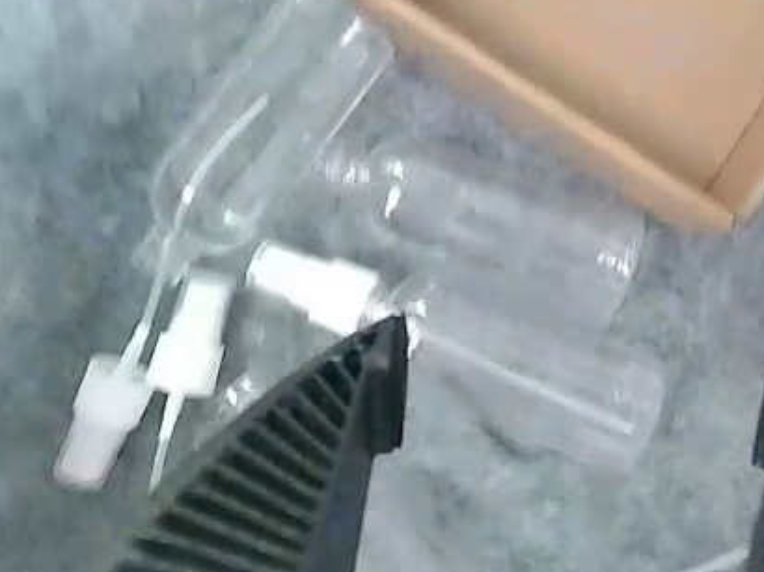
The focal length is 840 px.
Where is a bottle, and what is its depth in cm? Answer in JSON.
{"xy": [569, 399], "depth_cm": 31.2}
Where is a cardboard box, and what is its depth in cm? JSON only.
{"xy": [654, 2], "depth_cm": 32.9}
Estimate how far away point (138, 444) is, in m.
0.307
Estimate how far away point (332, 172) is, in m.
0.317
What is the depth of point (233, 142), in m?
0.323
